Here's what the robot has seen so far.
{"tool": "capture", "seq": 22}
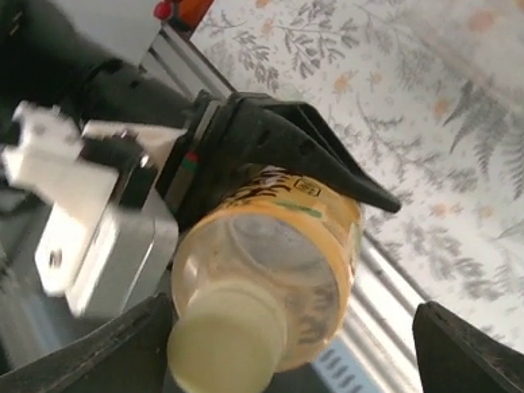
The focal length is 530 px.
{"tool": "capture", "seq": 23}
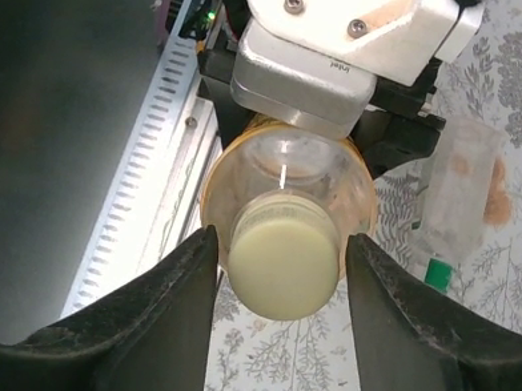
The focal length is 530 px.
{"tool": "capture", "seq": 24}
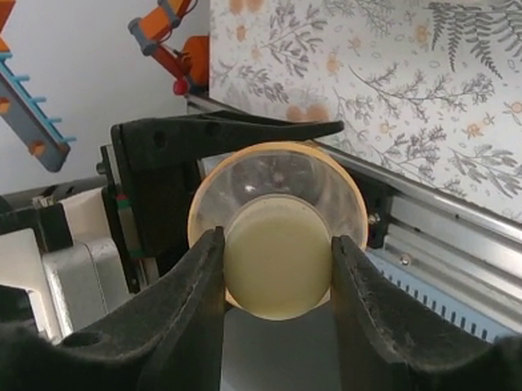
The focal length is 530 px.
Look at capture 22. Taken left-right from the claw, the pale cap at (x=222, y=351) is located 2 cm left.
